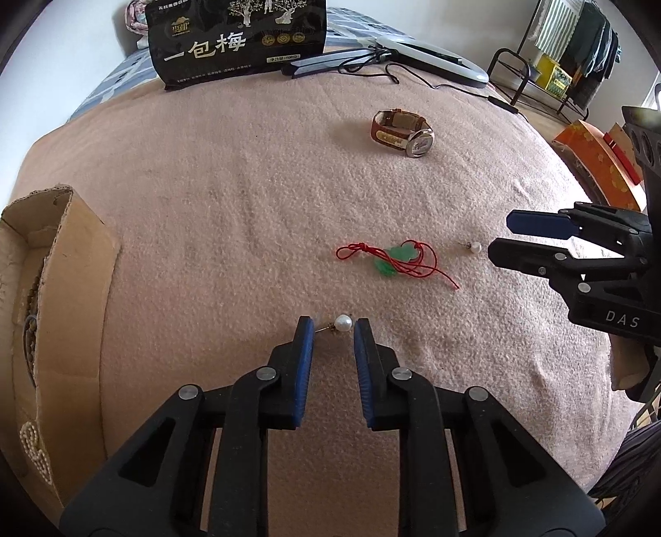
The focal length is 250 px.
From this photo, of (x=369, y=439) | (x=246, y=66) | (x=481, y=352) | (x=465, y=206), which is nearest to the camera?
(x=369, y=439)

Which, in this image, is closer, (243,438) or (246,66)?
(243,438)

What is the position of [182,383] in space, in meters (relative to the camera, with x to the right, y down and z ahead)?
(-0.080, 0.066, 0.108)

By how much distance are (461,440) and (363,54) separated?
434 mm

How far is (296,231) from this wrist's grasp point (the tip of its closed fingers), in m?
0.063

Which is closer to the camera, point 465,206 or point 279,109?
point 465,206

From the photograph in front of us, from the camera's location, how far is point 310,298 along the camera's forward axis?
0.138 metres

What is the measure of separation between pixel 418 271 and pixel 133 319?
0.181 metres

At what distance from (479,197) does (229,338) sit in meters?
0.220

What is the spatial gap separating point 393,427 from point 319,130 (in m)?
0.225

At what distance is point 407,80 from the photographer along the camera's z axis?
29.9cm

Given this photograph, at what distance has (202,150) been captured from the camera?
18.7 centimetres

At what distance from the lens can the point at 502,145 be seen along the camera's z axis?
0.249 meters

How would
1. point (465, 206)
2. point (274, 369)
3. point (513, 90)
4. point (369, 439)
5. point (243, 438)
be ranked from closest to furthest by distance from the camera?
1. point (243, 438)
2. point (274, 369)
3. point (369, 439)
4. point (465, 206)
5. point (513, 90)

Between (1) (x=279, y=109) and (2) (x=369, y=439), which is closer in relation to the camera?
(2) (x=369, y=439)

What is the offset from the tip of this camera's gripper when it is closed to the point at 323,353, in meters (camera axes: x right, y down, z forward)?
(-0.004, 0.013, -0.005)

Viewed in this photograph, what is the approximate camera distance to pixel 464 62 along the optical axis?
402 mm

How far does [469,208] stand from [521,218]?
4.7 centimetres

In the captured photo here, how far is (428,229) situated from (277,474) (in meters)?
0.179

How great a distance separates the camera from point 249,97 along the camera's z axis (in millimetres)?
234

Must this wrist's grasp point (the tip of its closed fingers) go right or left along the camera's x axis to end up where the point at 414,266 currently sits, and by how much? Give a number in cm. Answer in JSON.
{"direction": "right", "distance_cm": 5.2}

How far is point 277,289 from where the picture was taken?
0.139 meters

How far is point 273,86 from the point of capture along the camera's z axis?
25.0 cm

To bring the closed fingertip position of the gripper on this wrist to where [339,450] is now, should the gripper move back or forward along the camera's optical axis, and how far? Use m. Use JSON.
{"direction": "back", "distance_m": 0.028}

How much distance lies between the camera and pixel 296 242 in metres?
0.154

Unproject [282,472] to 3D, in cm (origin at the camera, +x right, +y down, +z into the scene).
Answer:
(-2.5, 10.7, 9.4)

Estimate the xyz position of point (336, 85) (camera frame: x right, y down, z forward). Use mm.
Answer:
(6, -217, 262)
